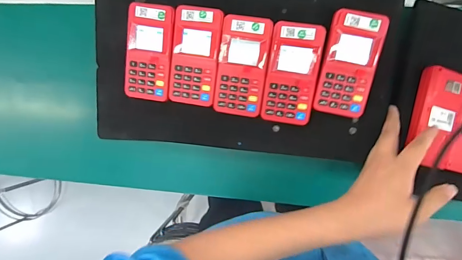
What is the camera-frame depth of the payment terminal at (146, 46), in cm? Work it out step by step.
Edges: (152, 3), (145, 99)
Physical size across the view ~ 12.9 cm
Size in the image = sqrt((152 - 145)**2 + (99 - 3)**2) = 96 px
Focal length ~ 310 px
Distance = focal length * physical size / size in the image = 310 * 12.9 / 96 = 41.7 cm
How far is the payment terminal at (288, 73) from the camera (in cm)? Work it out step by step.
Edges: (300, 23), (283, 123)
Physical size across the view ~ 12.6 cm
Size in the image = sqrt((300 - 283)**2 + (123 - 23)**2) = 101 px
Distance = focal length * physical size / size in the image = 310 * 12.6 / 101 = 38.7 cm
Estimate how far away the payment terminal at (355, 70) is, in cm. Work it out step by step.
Edges: (362, 11), (339, 115)
Physical size across the view ~ 13.0 cm
Size in the image = sqrt((362 - 339)**2 + (115 - 11)**2) = 107 px
Distance = focal length * physical size / size in the image = 310 * 13.0 / 107 = 37.7 cm
